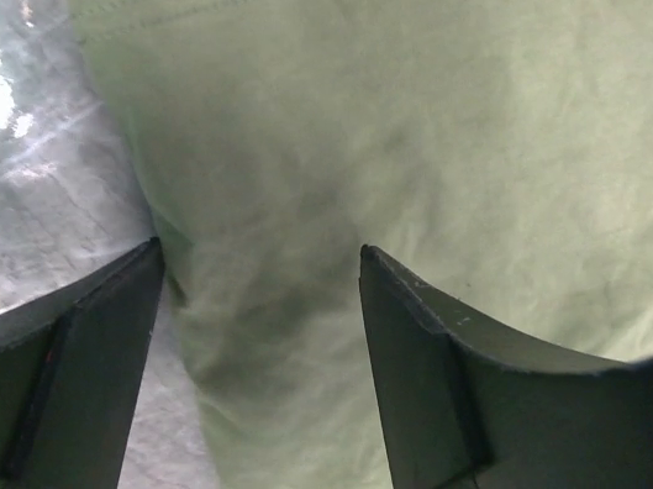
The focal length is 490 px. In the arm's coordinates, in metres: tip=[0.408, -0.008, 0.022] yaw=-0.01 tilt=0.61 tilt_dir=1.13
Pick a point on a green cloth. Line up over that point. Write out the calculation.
Green cloth: at (430, 78)
Spot straight below the gripper: (254, 244)
Error right in the image ≈ 0.057 m
Error up in the image ≈ 0.051 m
Image right, in the arm's axes = (cos(yaw), sin(yaw)) = (cos(-0.01), sin(-0.01)) = (1.000, -0.010)
Image up, in the arm's axes = (-sin(yaw), cos(yaw)) = (0.010, 1.000)
Move = error right · image right + error up · image up = 0.057 · (1.000, -0.010) + 0.051 · (0.010, 1.000) = (0.058, 0.050) m
Goal = tip + move = (0.408, -0.008) + (0.058, 0.050) = (0.466, 0.042) m
Distance to move = √(0.058² + 0.050²) = 0.077 m
Lined up before the move (within 0.02 m)? 0.077 ≥ 0.02, so no
